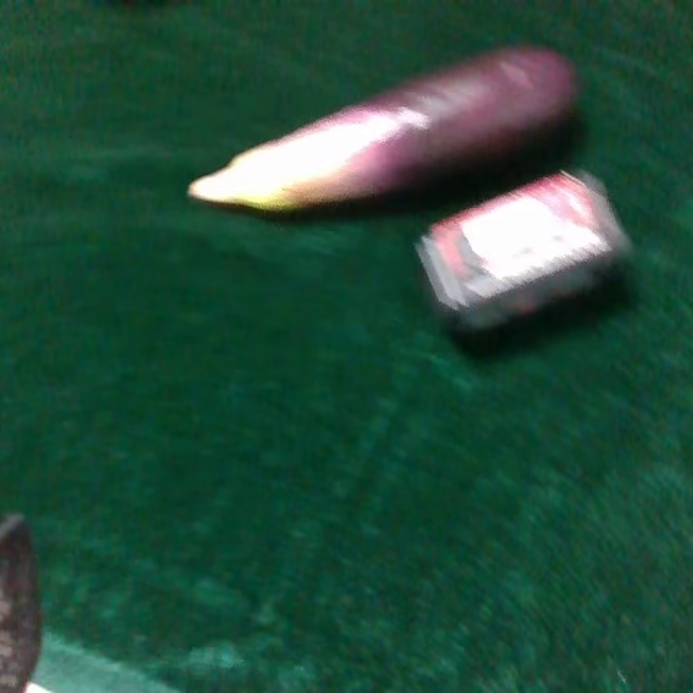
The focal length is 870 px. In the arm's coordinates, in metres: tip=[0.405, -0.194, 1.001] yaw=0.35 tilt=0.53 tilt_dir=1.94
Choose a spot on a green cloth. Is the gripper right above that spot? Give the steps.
Green cloth: at (276, 487)
Spot straight below the gripper: (354, 501)
Offset right in the picture ≈ -0.035 m
Offset up in the picture ≈ 0.007 m
Picture right, in the arm's axes = (cos(yaw), sin(yaw)) = (cos(0.35), sin(0.35)) = (0.939, 0.343)
Picture up, in the arm's axes = (-sin(yaw), cos(yaw)) = (-0.343, 0.939)
Move = offset right × picture right + offset up × picture up = -0.035 × (0.939, 0.343) + 0.007 × (-0.343, 0.939) = (-0.035, -0.005) m
Target = tip + move = (0.405, -0.194) + (-0.035, -0.005) = (0.370, -0.199) m
Distance to move = √((-0.035)² + (-0.005)²) = 0.035 m
Lined up (within 0.02 m)? 0.035 ≥ 0.02, so no
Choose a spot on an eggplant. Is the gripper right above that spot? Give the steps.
Eggplant: at (472, 111)
Spot straight below the gripper: (354, 501)
Offset right in the picture ≈ 0.052 m
Offset up in the picture ≈ 0.167 m
Picture right, in the arm's axes = (cos(yaw), sin(yaw)) = (cos(0.35), sin(0.35)) = (0.939, 0.343)
Picture up, in the arm's axes = (-sin(yaw), cos(yaw)) = (-0.343, 0.939)
Move = offset right × picture right + offset up × picture up = 0.052 × (0.939, 0.343) + 0.167 × (-0.343, 0.939) = (-0.008, 0.175) m
Target = tip + move = (0.405, -0.194) + (-0.008, 0.175) = (0.397, -0.019) m
Distance to move = √((-0.008)² + 0.175²) = 0.175 m
Lined up (within 0.02 m)? 0.175 ≥ 0.02, so no
